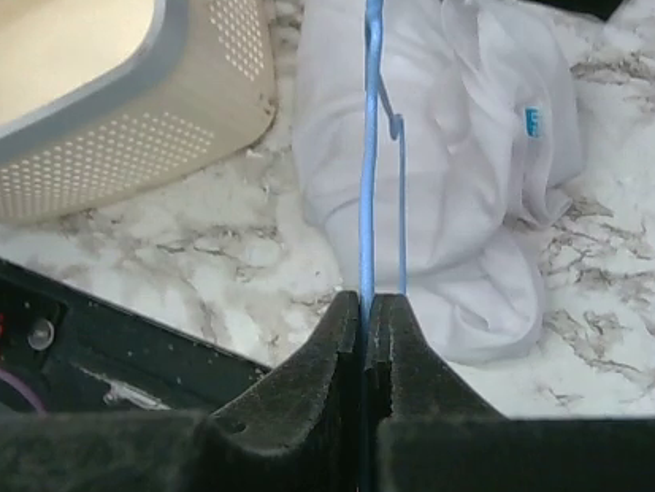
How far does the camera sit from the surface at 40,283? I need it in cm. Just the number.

66.3

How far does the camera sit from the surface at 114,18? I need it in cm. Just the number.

66.9

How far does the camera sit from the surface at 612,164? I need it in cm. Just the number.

47.0

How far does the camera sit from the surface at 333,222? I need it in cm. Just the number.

54.2

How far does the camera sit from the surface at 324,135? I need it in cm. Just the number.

54.3

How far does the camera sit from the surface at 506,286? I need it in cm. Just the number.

46.2

